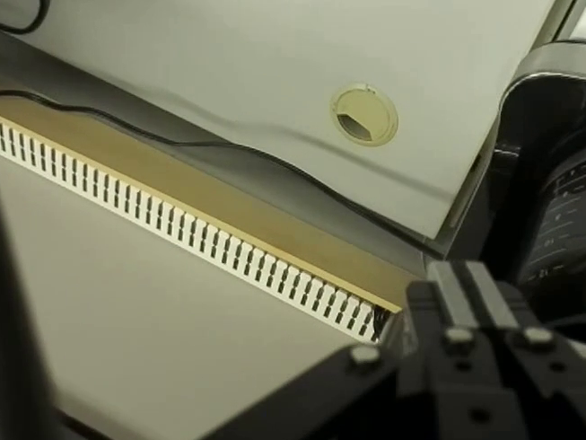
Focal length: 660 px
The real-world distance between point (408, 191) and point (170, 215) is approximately 25.3 centimetres.
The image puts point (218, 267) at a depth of 67.8 centimetres.
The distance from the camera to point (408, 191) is 71.2 centimetres.
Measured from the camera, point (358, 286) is 60.1 centimetres away.
